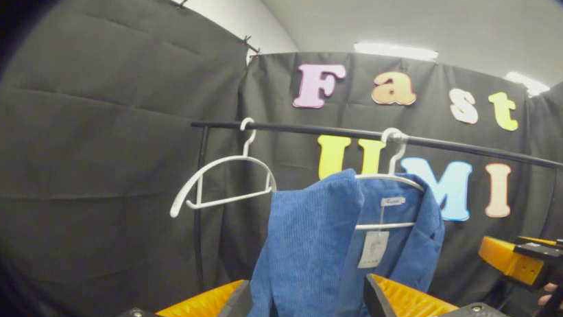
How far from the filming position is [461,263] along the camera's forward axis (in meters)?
0.661

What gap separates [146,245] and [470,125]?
170.8 centimetres

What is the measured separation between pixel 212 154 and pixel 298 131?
0.770 metres

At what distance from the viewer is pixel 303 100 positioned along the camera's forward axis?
1187 millimetres

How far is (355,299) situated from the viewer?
0.359 m

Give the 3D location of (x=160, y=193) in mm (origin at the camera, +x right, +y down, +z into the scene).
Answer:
(-541, 164, 857)

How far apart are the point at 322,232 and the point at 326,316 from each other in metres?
0.181

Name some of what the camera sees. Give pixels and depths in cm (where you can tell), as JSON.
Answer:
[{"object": "bare white hanger", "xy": [223, 182]}, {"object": "black rail", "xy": [376, 136], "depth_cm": 37.9}, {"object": "blue jacket", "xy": [329, 262], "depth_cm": 28.1}]

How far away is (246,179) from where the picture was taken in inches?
44.86

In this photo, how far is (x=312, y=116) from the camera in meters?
1.158

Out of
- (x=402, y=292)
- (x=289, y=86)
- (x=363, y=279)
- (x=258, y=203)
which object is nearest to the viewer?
(x=402, y=292)

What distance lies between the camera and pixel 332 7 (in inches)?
71.68

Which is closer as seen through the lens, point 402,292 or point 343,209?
point 402,292

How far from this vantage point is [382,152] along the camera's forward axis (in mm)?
963

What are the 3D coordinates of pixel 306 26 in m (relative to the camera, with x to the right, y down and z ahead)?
(0.260, -1.921, 2.309)

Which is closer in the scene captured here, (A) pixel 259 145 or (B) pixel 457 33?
(A) pixel 259 145

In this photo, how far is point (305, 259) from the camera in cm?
27.5

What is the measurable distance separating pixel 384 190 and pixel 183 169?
88.5 centimetres
